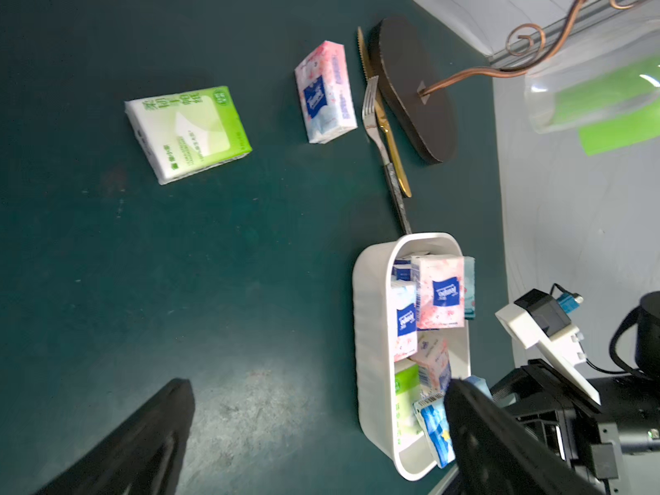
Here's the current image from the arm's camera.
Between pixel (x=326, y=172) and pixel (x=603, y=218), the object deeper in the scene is pixel (x=603, y=218).
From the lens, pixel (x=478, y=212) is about 55.2 centimetres away.
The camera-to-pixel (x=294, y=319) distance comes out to 27.9 centimetres.
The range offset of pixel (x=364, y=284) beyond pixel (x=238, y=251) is 6.4 centimetres.
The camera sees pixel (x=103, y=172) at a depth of 18.3 centimetres.
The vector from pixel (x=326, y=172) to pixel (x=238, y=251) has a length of 13.2 centimetres.
